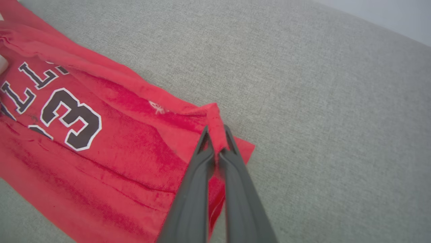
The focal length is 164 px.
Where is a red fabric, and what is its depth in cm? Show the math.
Pixel: (118, 141)
Opposite edges: (42, 213), (118, 63)
Size in the image = sqrt((118 - 42)^2 + (213 - 63)^2) = 168 px
True size: about 16.9 cm
Depth = focal length * true size / size in the image = 164 * 16.9 / 168 = 16.5 cm
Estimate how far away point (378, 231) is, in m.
0.14
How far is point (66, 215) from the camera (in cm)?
14.2
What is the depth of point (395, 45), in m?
0.23
